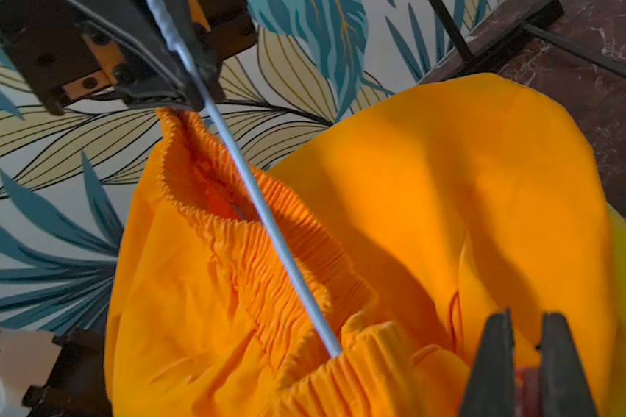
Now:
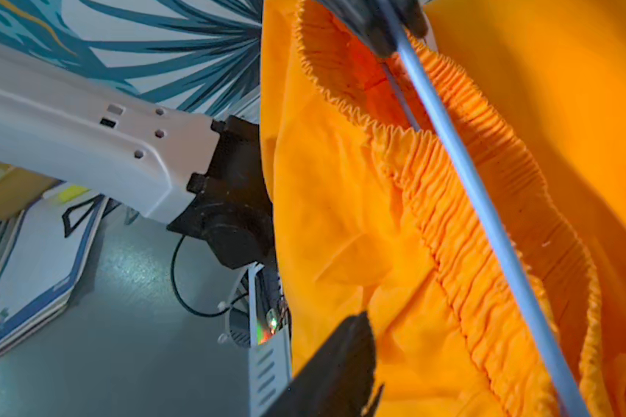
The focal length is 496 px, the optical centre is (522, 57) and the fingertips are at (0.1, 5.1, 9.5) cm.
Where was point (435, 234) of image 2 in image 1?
[258, 305]
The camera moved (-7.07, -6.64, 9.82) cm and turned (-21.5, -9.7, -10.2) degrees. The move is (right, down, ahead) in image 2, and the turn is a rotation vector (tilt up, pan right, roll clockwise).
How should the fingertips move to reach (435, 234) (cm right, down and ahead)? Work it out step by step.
Match in image 1: (258, 305)
Lens distortion: small
Without the rotation = (258, 305) rotated by (21.5, 9.7, 10.2) degrees = (357, 58)
Parallax in y = 58 - 234 = -176 px
Pixels from centre = 58 - 57 = 1 px
Depth = (focal length * move down - pixels from centre * move ahead) / parallax = (496 * (-6.64) - 1 * 9.82) / (-176) = (-3293.44 - 9.82) / (-176) = -3303.26 / (-176) = 18.8 cm
Right of the camera ≈ -3.3 cm
Down from the camera ≈ 6.2 cm
From the fingertips = (right, down, depth) - fingertips = (-3.3, 6.2, 18.8) - (0.1, 5.1, 9.5) = (-3.4, 1.1, 9.3) cm
Would the fingertips close on that exact spot? no
